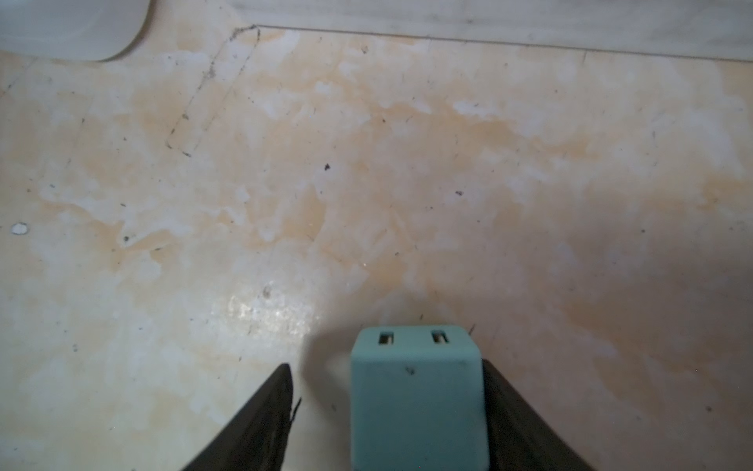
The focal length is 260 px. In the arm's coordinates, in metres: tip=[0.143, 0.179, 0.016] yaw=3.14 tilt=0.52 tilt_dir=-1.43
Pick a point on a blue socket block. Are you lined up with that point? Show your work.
Blue socket block: pixel (417, 376)
Going straight down, the gripper lands at: (378, 380)
Gap right in the picture ≈ 0.013 m
Gap up in the picture ≈ 0.011 m
Picture right, in the arm's axes = (cos(yaw), sin(yaw)) = (cos(3.14), sin(3.14)) = (-1.000, 0.002)
Picture up, in the arm's axes = (-sin(yaw), cos(yaw)) = (-0.002, -1.000)
Move = gap right × picture right + gap up × picture up = 0.013 × (-1.000, 0.002) + 0.011 × (-0.002, -1.000) = (-0.013, -0.011) m
Goal = tip + move = (0.143, 0.179) + (-0.013, -0.011) = (0.130, 0.168) m
Length of the move = √((-0.013)² + (-0.011)²) = 0.017 m
Lined up (within 0.02 m)? 0.017 < 0.02, so yes
